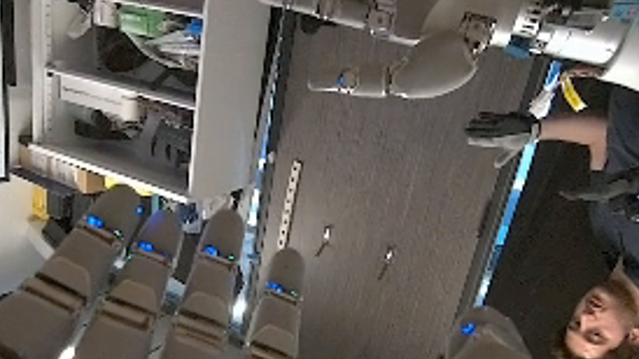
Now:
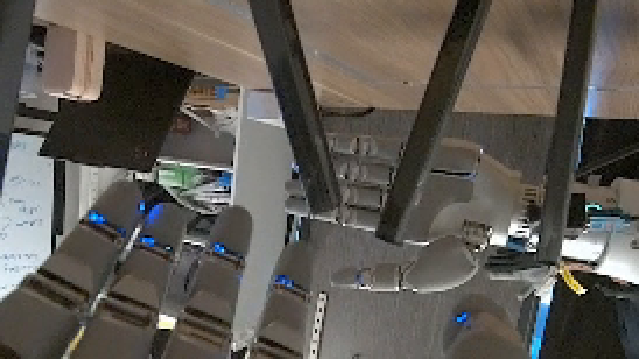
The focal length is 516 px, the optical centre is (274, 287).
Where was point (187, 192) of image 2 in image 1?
[152, 41]
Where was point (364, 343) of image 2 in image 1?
[337, 214]
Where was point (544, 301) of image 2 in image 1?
[522, 162]
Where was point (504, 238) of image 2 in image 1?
[508, 37]
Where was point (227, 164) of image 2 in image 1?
[197, 8]
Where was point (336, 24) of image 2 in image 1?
out of view
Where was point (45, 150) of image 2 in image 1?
out of view
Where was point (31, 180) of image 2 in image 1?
out of view
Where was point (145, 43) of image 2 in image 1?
out of view
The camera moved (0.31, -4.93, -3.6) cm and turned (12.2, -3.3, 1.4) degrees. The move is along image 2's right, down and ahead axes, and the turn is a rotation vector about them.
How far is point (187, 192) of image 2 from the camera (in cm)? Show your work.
Same point in image 1: (152, 41)
Lens distortion: small, but non-square pixels can throw off triangulation
Depth by eye ≈ 211.9 cm
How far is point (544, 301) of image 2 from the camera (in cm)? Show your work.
Same point in image 1: (522, 162)
Lens distortion: small, but non-square pixels can throw off triangulation
Depth by eye ≈ 179.2 cm
